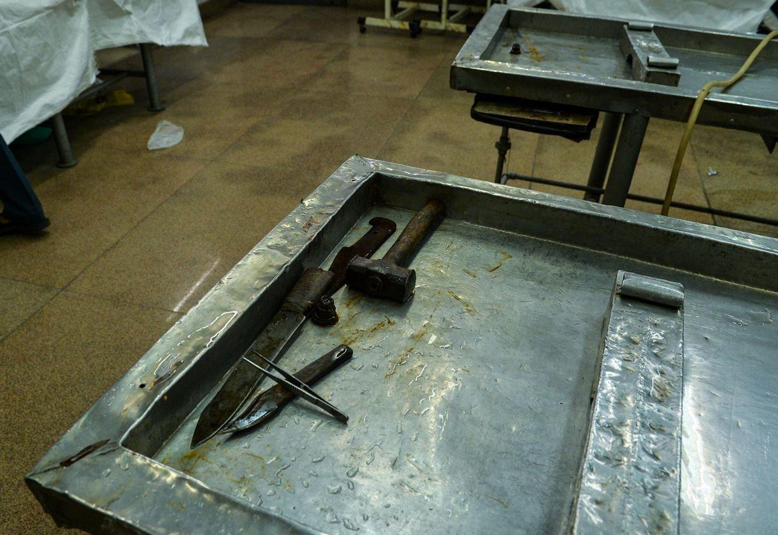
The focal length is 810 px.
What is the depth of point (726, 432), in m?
1.03
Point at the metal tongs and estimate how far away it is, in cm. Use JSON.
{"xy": [296, 387], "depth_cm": 106.2}
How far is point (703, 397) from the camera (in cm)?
107.7
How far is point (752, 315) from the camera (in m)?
1.21
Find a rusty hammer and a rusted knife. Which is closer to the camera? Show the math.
Rusty hammer: pixel (394, 260), depth ≈ 128.1 cm
Rusted knife: pixel (284, 331), depth ≈ 116.1 cm
Compare the depths: 116.1 < 128.1
Closer to the camera: rusted knife
